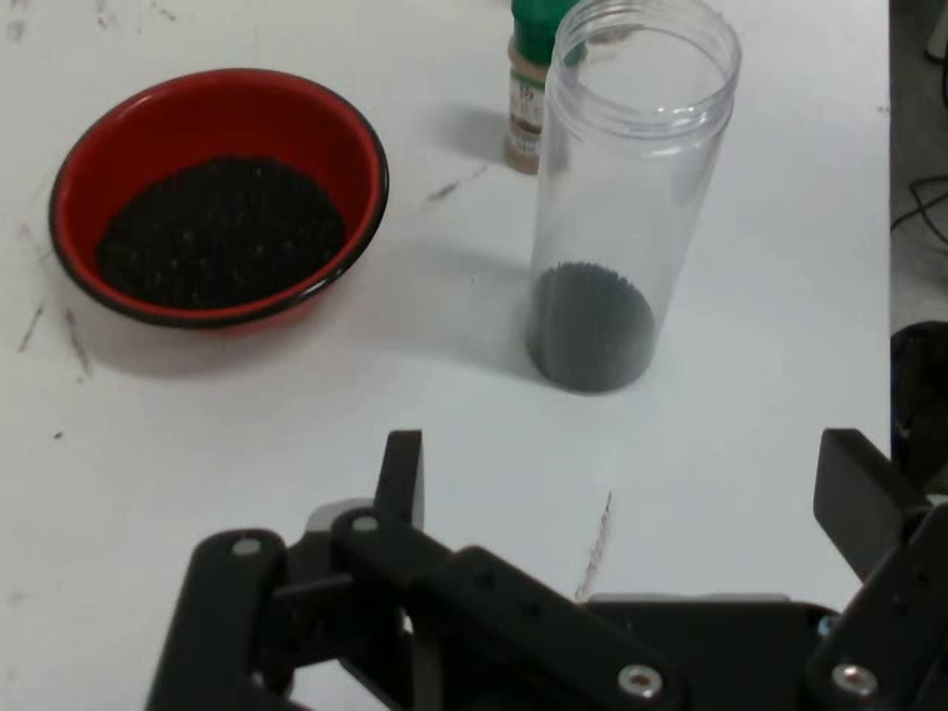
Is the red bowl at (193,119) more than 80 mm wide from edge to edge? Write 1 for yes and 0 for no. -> 1
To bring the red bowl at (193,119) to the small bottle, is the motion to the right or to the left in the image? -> right
